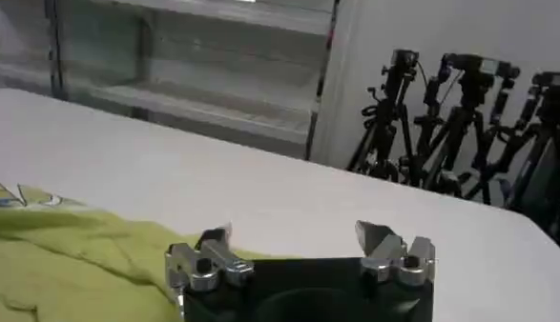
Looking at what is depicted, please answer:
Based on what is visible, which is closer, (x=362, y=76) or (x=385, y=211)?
(x=385, y=211)

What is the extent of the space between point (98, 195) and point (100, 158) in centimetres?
12.3

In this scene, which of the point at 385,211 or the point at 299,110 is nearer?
the point at 385,211

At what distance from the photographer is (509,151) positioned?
1195 millimetres

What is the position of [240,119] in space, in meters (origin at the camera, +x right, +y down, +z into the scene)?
(-0.139, -0.147, 1.135)

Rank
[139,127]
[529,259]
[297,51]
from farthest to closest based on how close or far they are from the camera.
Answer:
[297,51] > [139,127] > [529,259]

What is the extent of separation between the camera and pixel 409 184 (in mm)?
1193

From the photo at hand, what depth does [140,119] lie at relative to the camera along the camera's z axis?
5.421 feet

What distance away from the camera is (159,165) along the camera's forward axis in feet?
1.71

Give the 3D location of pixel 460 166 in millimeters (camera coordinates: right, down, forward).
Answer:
(727, 21, 1243)

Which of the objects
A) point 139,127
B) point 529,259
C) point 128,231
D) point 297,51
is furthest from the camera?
point 297,51

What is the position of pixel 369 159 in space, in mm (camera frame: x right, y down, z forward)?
(328, -5, 1144)

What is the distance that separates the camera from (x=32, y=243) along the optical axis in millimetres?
309

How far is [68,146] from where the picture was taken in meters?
0.54

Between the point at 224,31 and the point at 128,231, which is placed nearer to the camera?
the point at 128,231

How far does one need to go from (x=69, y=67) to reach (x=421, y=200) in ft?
4.36

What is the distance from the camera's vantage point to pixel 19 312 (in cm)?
23.7

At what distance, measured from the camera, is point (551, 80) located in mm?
1032

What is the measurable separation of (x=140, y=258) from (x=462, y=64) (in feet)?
3.74

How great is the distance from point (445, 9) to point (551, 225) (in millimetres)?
973

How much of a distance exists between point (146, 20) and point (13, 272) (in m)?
1.51

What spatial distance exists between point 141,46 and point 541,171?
5.777 ft

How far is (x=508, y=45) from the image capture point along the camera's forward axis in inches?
53.76
